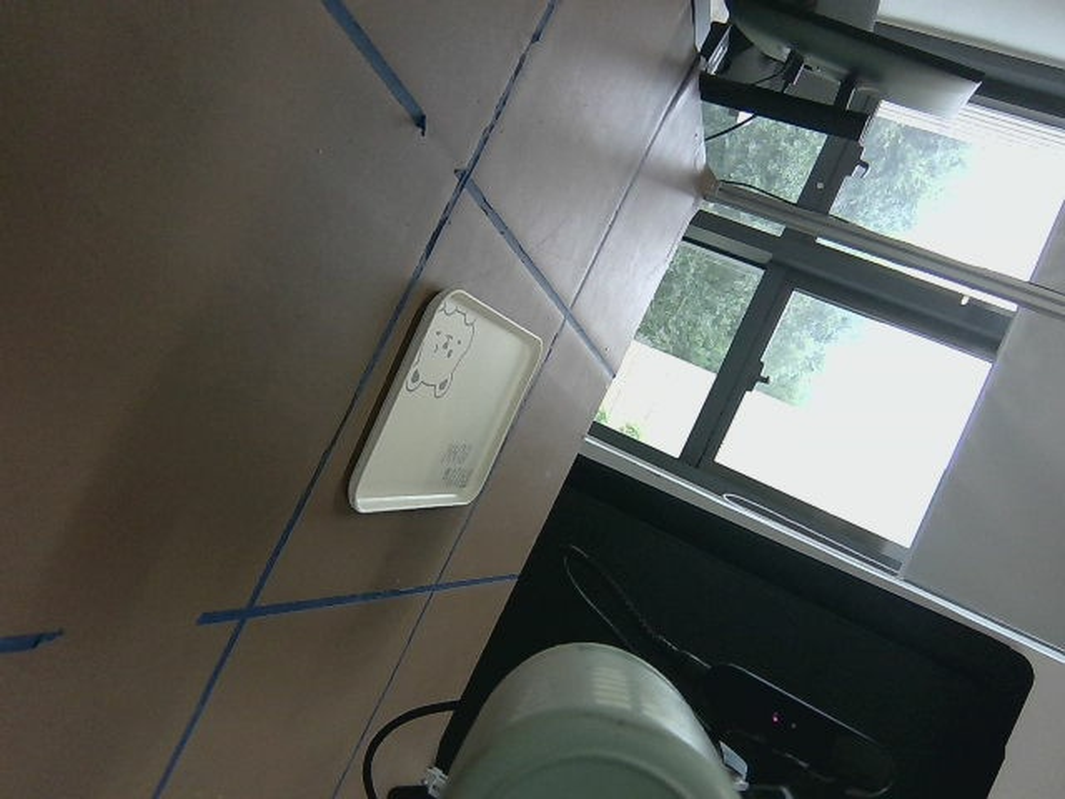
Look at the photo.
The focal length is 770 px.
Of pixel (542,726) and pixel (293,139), pixel (542,726) is higher.
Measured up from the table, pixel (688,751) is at 12.8 in.
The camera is 12.6 in above the table.
